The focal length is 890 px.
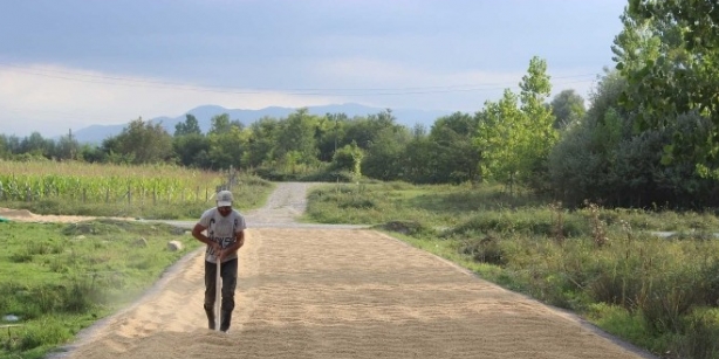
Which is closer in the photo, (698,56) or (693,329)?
(693,329)

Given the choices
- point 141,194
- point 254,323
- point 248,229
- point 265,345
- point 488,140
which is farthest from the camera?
point 488,140

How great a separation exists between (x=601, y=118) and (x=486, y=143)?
966 cm

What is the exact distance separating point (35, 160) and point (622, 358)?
5536cm

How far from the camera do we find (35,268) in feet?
61.6

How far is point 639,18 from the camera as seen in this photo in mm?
10634

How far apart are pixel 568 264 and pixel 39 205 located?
1050 inches

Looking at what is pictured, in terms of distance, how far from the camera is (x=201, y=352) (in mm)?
9652

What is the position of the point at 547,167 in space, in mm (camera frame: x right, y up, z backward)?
(10444, 650, -49448)

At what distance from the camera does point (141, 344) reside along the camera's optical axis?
1030 cm

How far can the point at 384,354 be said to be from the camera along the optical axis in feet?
32.9

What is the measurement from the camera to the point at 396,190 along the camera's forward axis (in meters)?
65.1

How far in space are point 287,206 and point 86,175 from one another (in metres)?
10.1

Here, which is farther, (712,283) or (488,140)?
(488,140)

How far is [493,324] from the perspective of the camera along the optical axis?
12121 millimetres

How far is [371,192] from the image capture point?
5522 centimetres

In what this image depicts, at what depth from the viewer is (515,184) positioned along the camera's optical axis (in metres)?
52.9

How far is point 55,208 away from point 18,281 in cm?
2223

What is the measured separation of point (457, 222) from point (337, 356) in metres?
24.7

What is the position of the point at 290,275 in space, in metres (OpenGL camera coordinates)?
(-1.42, -1.99, -18.41)

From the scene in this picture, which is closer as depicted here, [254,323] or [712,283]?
[254,323]

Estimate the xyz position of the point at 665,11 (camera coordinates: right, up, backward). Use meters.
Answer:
(3.60, 1.98, -10.47)

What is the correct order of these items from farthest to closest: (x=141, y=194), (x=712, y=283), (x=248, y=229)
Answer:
(x=141, y=194)
(x=248, y=229)
(x=712, y=283)
